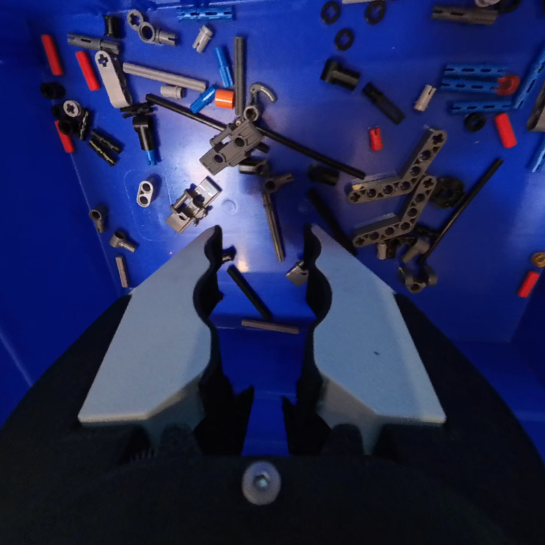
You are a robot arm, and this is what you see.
> Need the camera-distance difference: pixel (338,228) minus pixel (237,76).
3.7 cm
> Is pixel (169,171) more in the foreground than pixel (65,412)? Return a boolean.
false
> What's the distance between pixel (237,76) and pixel (526,149)?
13.8 cm
> How much distance separates the camera from pixel (526,149)?
14.9 cm
> How far away does pixel (498,222) sit from the point where this was shot?
17.0 cm
> For this image, is pixel (220,464) less than 4 cm away from the camera? Return a boolean.
false
